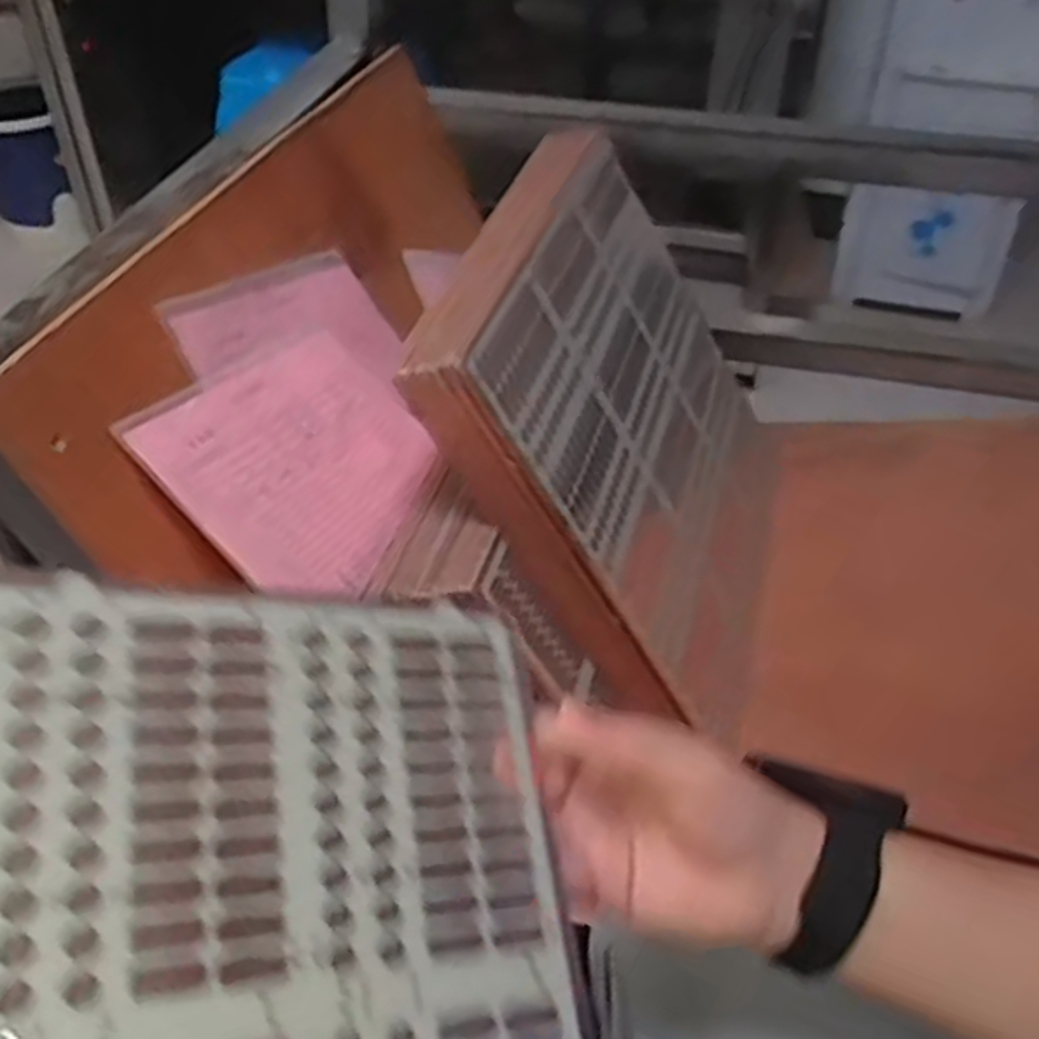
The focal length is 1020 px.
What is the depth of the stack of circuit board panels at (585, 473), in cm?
79.6
